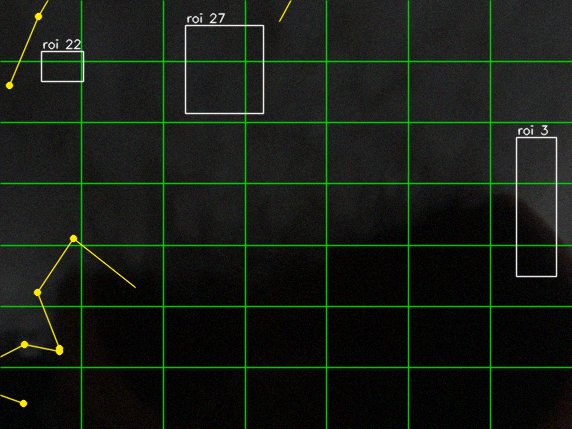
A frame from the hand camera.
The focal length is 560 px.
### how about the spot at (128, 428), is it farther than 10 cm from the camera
no

